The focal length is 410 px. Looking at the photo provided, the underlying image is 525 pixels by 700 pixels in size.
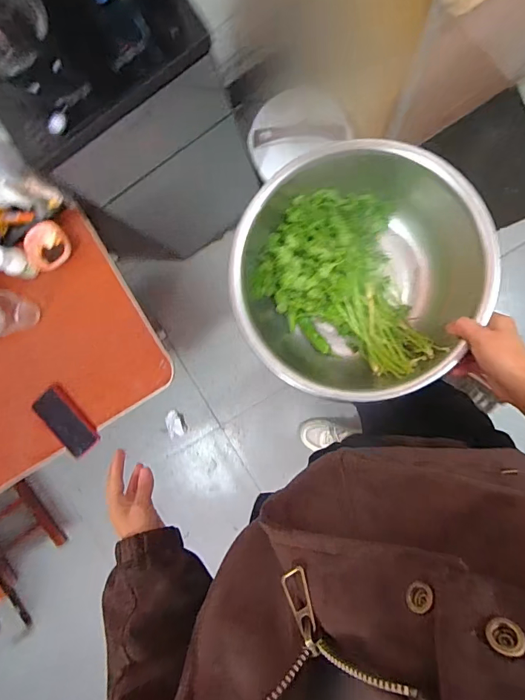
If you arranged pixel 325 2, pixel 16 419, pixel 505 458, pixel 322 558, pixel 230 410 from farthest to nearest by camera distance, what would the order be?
pixel 230 410, pixel 16 419, pixel 325 2, pixel 505 458, pixel 322 558

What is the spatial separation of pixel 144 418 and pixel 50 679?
3.217ft

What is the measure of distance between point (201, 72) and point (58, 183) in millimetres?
467

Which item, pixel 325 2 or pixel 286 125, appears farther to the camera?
pixel 286 125

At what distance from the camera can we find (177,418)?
1.338m

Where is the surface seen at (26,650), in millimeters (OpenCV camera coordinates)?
(-802, 1019, 1397)

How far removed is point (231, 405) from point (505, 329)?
100.3cm

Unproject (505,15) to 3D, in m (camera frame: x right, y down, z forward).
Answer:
(0.621, -0.856, 1.052)

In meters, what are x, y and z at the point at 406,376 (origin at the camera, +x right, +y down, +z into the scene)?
(0.168, 0.031, 0.478)

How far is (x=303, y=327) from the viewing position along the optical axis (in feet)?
1.852

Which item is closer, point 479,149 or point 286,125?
point 286,125

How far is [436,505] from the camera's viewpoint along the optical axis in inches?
9.01

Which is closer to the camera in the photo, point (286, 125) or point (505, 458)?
point (505, 458)

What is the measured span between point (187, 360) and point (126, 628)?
960 millimetres

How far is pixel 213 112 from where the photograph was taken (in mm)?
1079

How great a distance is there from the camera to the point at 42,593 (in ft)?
4.737

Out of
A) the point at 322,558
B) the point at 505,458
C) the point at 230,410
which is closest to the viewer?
the point at 322,558

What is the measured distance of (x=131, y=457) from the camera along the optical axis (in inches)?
52.04

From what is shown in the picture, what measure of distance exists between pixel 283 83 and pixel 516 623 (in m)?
1.276

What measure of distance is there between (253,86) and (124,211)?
1.579ft

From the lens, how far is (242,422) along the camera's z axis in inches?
52.48

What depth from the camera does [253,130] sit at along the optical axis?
1.054m

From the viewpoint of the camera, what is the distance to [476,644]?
0.427 ft
